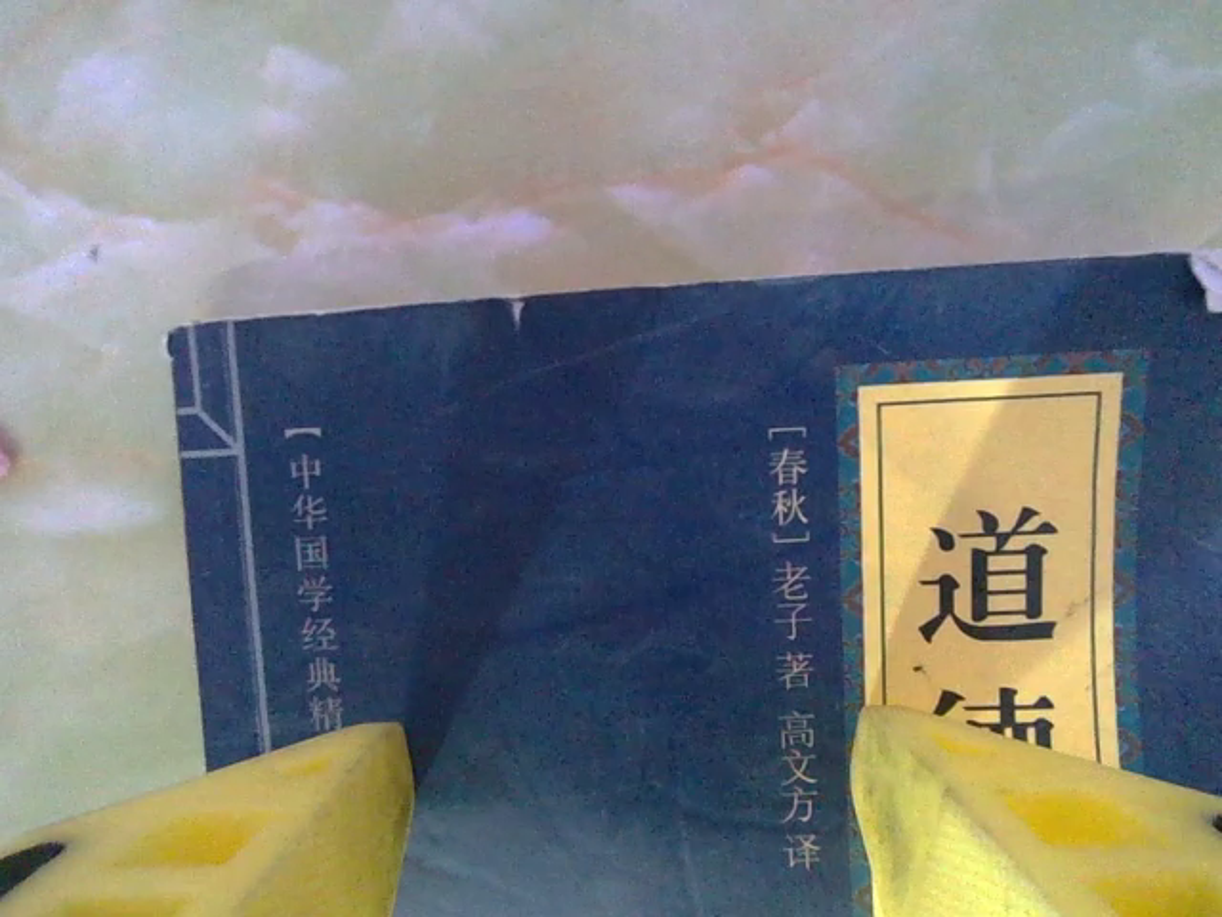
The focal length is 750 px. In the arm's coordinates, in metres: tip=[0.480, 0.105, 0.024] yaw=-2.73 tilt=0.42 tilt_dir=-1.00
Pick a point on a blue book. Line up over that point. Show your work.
Blue book: pixel (617, 539)
Where the gripper would land: (632, 740)
Gap right in the picture ~ -0.001 m
Gap up in the picture ~ 0.025 m
Picture right, in the arm's axes = (cos(yaw), sin(yaw)) = (cos(-2.73), sin(-2.73)) = (-0.916, -0.400)
Picture up, in the arm's axes = (-sin(yaw), cos(yaw)) = (0.400, -0.916)
Move = gap right * picture right + gap up * picture up = -0.001 * (-0.916, -0.400) + 0.025 * (0.400, -0.916) = (0.011, -0.023) m
New position = tip + move = (0.480, 0.105) + (0.011, -0.023) = (0.491, 0.082) m
Distance to move = sqrt(0.011**2 + (-0.023)**2) = 0.025 m
Lined up already (within 0.02 m)? 0.025 >= 0.02, so no
